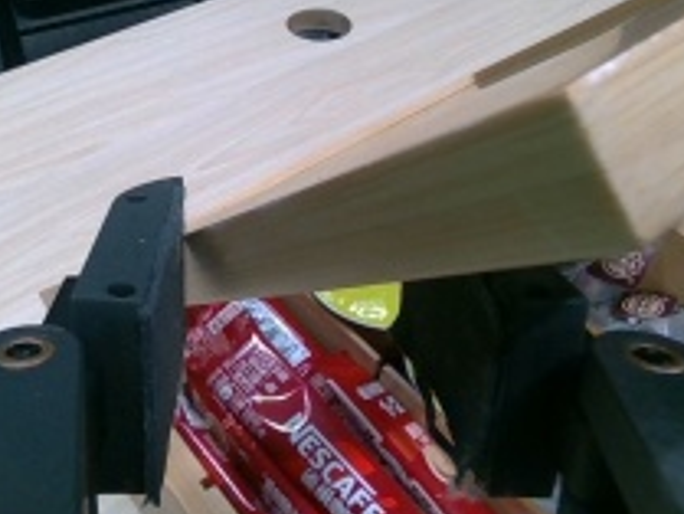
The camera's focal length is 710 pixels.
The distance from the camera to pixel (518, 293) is 8.1 cm.
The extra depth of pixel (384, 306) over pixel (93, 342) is 18.0 cm.
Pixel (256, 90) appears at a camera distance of 46.9 cm.
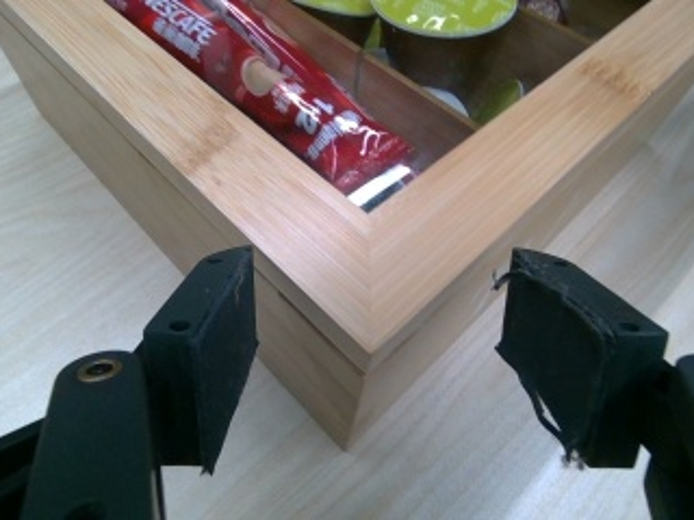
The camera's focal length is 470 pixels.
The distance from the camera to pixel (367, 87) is 16.1 cm.
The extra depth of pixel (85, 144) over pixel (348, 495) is 3.8 cm.
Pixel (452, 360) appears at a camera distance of 17.9 cm.
